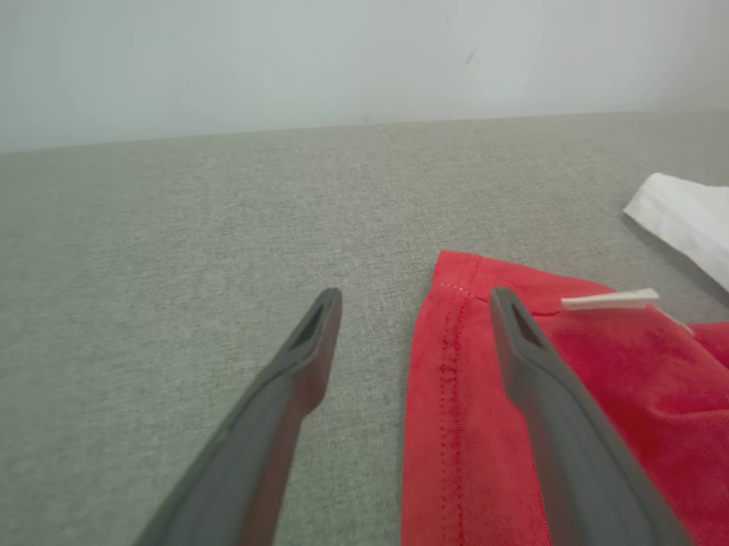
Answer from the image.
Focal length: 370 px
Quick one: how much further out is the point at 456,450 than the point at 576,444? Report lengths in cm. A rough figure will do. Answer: 6 centimetres
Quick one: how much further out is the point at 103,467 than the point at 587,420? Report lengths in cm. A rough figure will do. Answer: 6 centimetres
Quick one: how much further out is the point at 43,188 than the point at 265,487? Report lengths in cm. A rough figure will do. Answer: 17 centimetres
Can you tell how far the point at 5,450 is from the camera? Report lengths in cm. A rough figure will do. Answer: 13 centimetres
